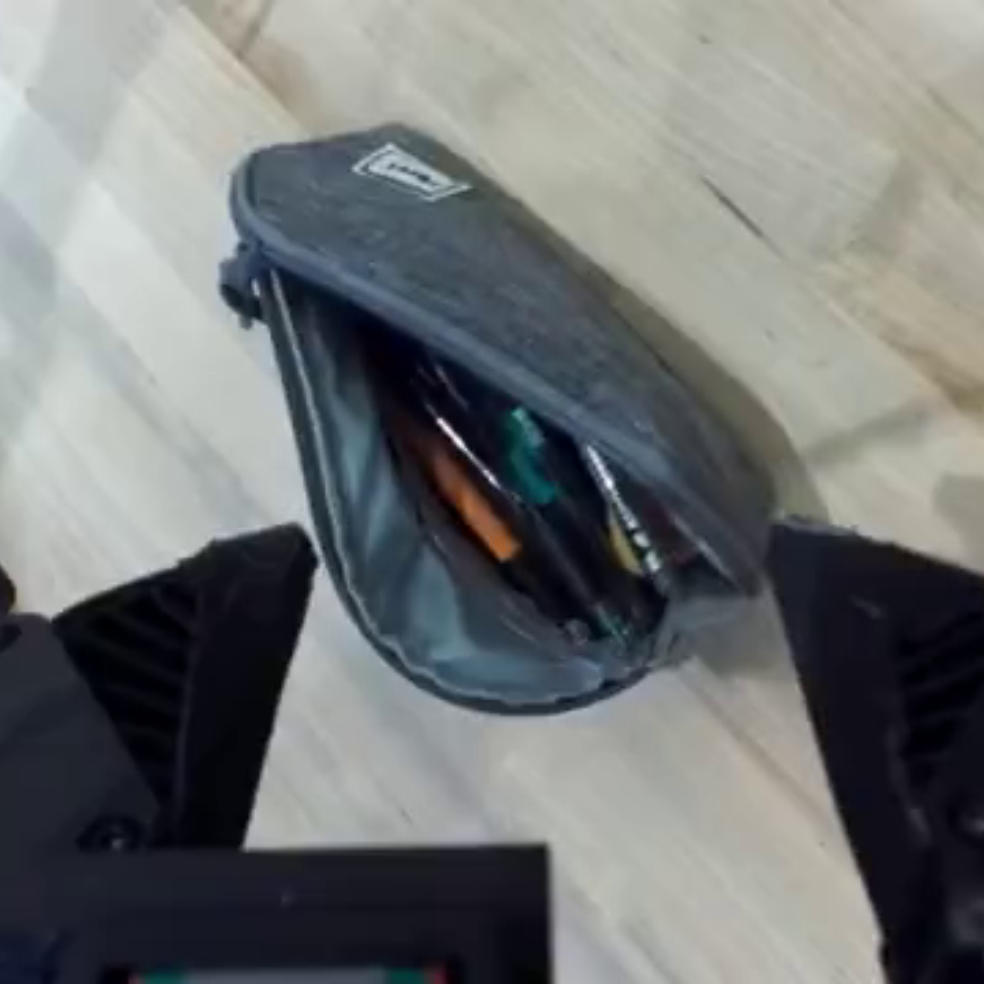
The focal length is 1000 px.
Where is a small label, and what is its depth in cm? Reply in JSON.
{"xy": [392, 165], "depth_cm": 34.8}
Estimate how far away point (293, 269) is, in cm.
30.7
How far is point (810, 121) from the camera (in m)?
0.328
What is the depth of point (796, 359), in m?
0.338
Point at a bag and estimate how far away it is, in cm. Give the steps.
Position in the image: (392, 247)
Opposite edges: (235, 181), (660, 662)
Span in pixels = √((660 - 235)² + (662 - 181)²) = 642 px
True span ≈ 21.1 cm
Depth = focal length · true span / span in pixels = 1000 · 21.1 / 642 = 32.9 cm
